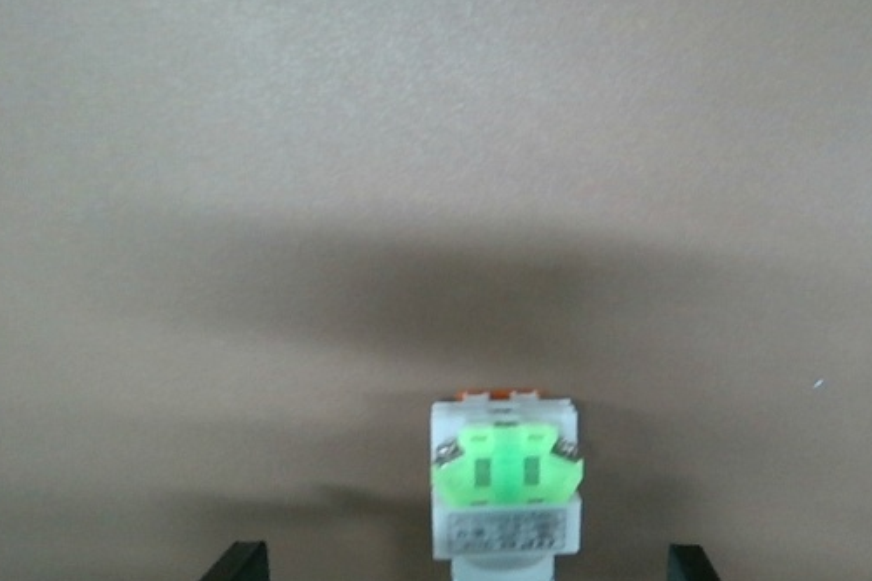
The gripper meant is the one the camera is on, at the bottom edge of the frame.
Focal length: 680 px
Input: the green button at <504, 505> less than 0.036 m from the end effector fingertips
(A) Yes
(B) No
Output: (A)
